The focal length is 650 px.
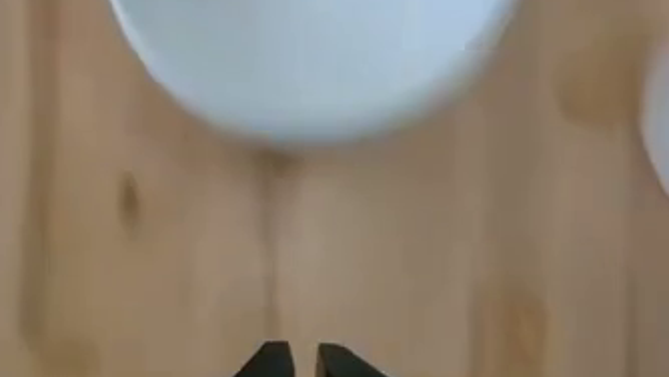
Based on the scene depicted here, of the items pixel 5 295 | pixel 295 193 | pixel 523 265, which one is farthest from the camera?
pixel 523 265

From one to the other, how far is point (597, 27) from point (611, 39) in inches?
0.39

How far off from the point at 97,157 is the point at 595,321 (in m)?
0.266

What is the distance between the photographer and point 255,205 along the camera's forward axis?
31.4 cm

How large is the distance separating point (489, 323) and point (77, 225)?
210 mm

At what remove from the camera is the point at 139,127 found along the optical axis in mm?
304

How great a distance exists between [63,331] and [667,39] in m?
0.350

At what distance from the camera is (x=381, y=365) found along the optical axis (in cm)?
31.9

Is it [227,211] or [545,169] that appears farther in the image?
[545,169]

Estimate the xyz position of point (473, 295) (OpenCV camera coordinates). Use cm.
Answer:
(6.9, 5.5, 33.6)

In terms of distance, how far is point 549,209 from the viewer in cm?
35.3

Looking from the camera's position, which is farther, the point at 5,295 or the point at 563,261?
the point at 563,261

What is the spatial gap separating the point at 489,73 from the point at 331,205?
10.9cm

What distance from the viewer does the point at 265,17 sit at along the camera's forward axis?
322 millimetres

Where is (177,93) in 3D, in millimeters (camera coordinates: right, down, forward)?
(-63, -37, 255)

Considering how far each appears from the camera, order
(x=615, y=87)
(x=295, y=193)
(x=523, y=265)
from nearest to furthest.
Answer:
(x=295, y=193)
(x=523, y=265)
(x=615, y=87)

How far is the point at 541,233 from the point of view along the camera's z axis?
350mm

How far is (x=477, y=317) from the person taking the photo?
1.098 feet

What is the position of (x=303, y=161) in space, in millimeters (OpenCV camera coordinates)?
(-16, -13, 323)

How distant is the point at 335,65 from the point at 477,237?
112 mm

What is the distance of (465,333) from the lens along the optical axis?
33.2 centimetres

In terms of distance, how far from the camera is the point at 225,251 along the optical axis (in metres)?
0.307
